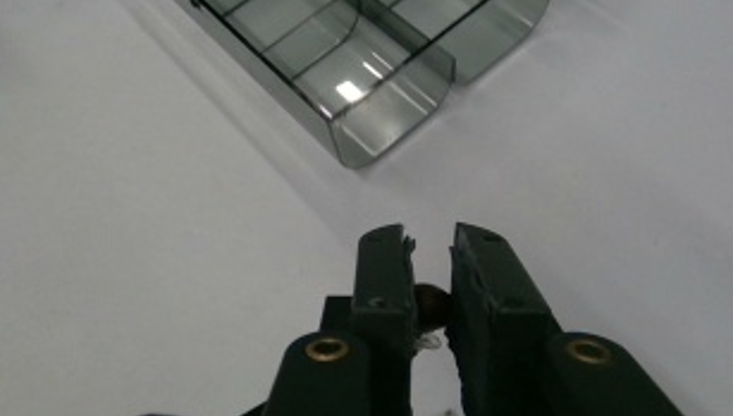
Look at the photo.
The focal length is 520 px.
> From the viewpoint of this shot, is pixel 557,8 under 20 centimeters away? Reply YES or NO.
NO
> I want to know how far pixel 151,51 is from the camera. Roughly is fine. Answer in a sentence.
As far as I can tell, pixel 151,51 is 27 centimeters from the camera.
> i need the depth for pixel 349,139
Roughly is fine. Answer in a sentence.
The estimated depth of pixel 349,139 from the camera is 20 centimeters.
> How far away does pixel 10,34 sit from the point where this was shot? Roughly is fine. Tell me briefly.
The picture puts pixel 10,34 at a depth of 29 centimeters.
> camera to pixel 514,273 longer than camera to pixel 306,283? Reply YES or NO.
NO
